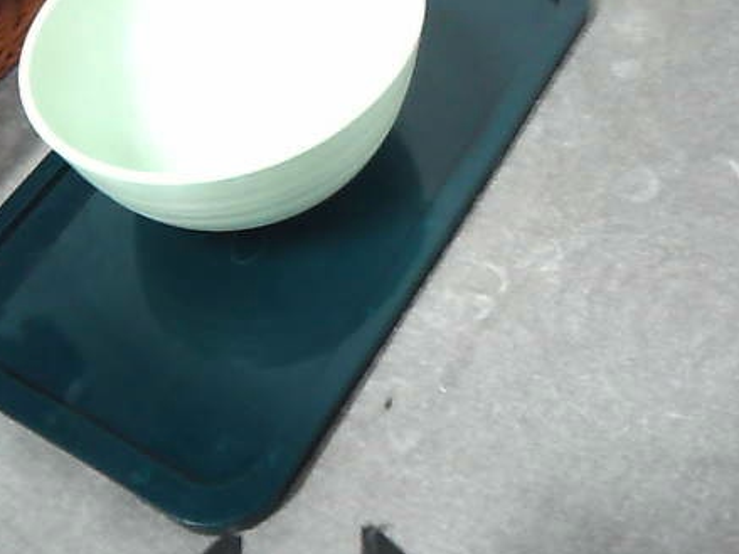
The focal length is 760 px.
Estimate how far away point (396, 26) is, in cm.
25.0
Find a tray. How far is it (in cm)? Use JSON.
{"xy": [189, 361], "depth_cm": 25.8}
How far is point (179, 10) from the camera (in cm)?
29.0
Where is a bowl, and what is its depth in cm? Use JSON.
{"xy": [219, 96], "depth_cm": 29.9}
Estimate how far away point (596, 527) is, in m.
0.216
